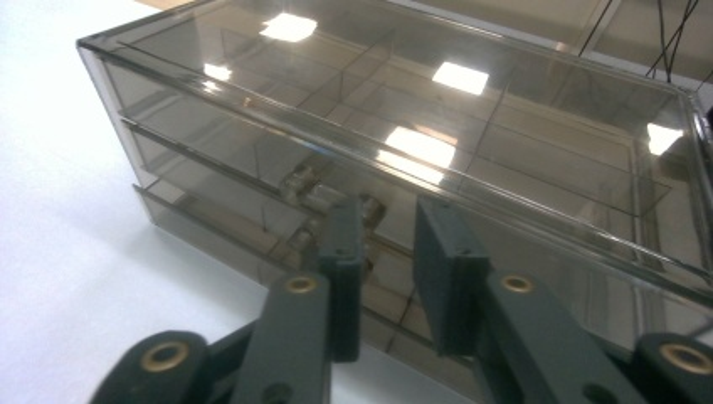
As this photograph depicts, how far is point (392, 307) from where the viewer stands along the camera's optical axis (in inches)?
6.17

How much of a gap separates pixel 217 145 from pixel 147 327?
0.10 metres

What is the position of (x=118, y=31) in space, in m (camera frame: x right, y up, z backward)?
(-0.097, 0.070, -0.149)

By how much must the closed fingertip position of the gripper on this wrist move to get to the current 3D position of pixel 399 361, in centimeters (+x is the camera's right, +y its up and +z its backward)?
(1.2, -7.1, -6.5)

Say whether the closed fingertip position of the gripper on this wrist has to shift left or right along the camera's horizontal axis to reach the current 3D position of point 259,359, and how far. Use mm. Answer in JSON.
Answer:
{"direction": "left", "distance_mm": 23}

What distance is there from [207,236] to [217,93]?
0.09 m

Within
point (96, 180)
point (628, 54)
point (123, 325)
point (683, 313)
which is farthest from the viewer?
point (628, 54)

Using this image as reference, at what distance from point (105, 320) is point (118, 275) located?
2.5 cm

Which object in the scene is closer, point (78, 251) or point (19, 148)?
point (78, 251)

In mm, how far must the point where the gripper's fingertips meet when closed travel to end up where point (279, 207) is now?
55

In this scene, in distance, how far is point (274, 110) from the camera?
0.11m

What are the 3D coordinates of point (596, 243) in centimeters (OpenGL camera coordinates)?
(5.8, -1.0, -8.7)

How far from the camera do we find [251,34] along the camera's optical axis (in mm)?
195

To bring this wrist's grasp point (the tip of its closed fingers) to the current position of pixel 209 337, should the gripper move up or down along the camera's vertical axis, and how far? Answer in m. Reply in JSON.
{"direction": "down", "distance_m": 0.058}

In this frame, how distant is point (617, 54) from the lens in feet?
3.74

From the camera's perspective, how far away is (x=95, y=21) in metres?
0.38

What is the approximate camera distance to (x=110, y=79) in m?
0.15

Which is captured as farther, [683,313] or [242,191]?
[242,191]

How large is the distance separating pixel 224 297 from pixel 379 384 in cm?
8.9

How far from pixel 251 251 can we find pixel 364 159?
10.7cm

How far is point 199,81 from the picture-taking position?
132mm

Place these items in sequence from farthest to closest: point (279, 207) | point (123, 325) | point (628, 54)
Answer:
point (628, 54)
point (123, 325)
point (279, 207)

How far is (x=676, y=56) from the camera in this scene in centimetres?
106.1

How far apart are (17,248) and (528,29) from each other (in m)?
1.60

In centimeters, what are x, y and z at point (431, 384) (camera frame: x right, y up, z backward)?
(3.6, -8.6, -17.2)

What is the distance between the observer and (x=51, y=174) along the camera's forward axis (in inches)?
9.22

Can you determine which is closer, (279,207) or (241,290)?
(279,207)
